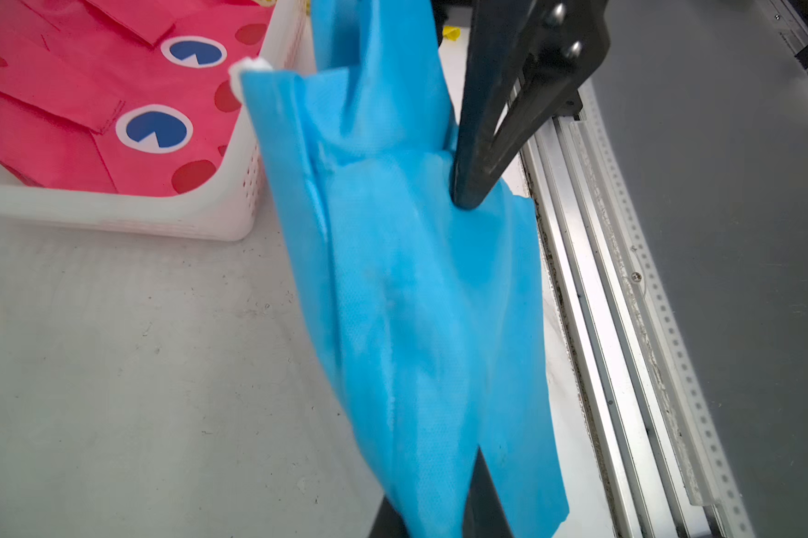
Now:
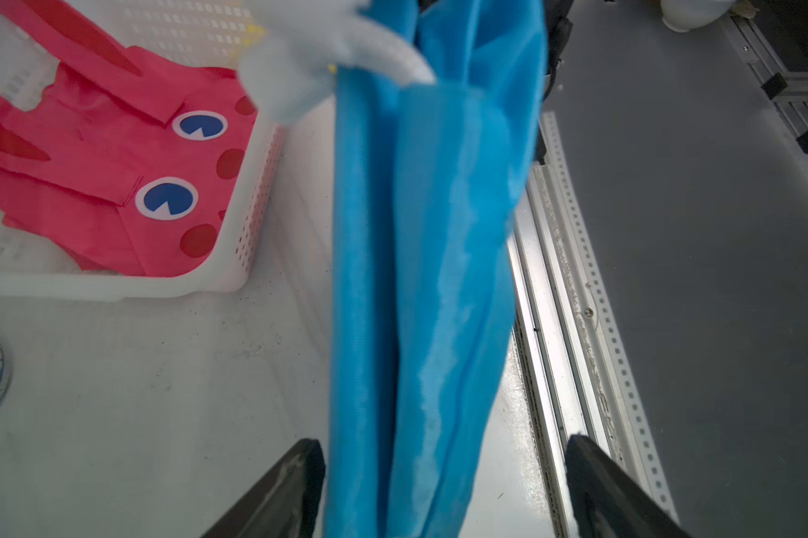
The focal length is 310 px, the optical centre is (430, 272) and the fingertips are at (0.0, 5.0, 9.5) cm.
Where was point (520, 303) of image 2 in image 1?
[561, 267]
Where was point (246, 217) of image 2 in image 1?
[253, 150]
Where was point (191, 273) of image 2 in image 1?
[184, 196]
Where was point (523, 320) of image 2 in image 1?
[565, 287]
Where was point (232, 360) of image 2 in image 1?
[235, 320]
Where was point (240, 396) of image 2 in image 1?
[245, 361]
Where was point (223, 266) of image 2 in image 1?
[226, 197]
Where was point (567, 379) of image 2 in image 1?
[616, 349]
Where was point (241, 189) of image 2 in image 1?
[246, 122]
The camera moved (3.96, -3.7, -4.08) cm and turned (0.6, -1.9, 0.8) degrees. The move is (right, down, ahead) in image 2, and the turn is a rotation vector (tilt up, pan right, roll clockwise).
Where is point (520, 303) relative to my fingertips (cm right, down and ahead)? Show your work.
Same point in image 1: (561, 267)
Lens distortion: small
Without the rotation = (561, 267) rotated by (-0.6, 1.9, -0.8) degrees = (573, 268)
Shift in x = 573 − 520 = 53 px
Pixels from centre = 573 − 430 = 143 px
Depth = (focal length × move right − pixels from centre × move ahead) ÷ shift = (310 × 3.96 − 143 × (-4.08)) ÷ 53 = (1227.6 − (-583.44)) ÷ 53 = 1811.04 ÷ 53 = 34.2 cm
Right of the camera = (x − centre x) × depth ÷ focal length = (520 − 430) × 34.2 ÷ 310 = 9.9 cm
Down from the camera = (y − centre y) × depth ÷ focal length = (303 − 272) × 34.2 ÷ 310 = 3.4 cm
From the fingertips = (right, down, depth) − fingertips = (9.9, 3.4, 34.2) − (0.0, 5.0, 9.5) = (9.9, -1.6, 24.7) cm
If I closed now, would that point be between the fingertips? no
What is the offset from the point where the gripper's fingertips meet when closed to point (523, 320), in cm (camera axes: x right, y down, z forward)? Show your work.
Same point in image 1: (565, 287)
Lens distortion: small
Without the rotation = (565, 287) rotated by (-0.6, 1.9, -0.8) degrees = (578, 289)
Shift in x = 578 − 523 = 55 px
Pixels from centre = 578 − 430 = 148 px
Depth = (focal length × move right − pixels from centre × move ahead) ÷ shift = (310 × 3.96 − 148 × (-4.08)) ÷ 55 = (1227.6 − (-603.84)) ÷ 55 = 1831.44 ÷ 55 = 33.3 cm
Right of the camera ≈ 10.0 cm
Down from the camera ≈ 4.9 cm
From the fingertips = (right, down, depth) − fingertips = (10.0, 4.9, 33.3) − (0.0, 5.0, 9.5) = (10.0, -0.1, 23.8) cm
If I closed now, would that point be between the fingertips? no
